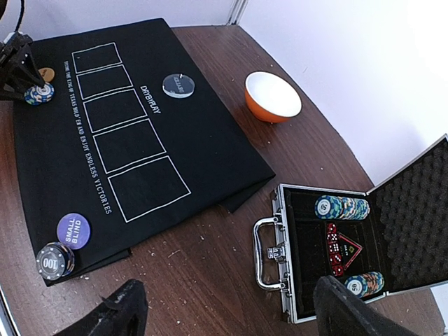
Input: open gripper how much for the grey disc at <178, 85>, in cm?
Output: 6.0
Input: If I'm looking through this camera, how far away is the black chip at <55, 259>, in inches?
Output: 7.8
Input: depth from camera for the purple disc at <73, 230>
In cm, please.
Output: 24.5
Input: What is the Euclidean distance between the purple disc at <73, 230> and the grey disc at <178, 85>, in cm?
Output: 30.2
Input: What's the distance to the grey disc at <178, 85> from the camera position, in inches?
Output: 16.4
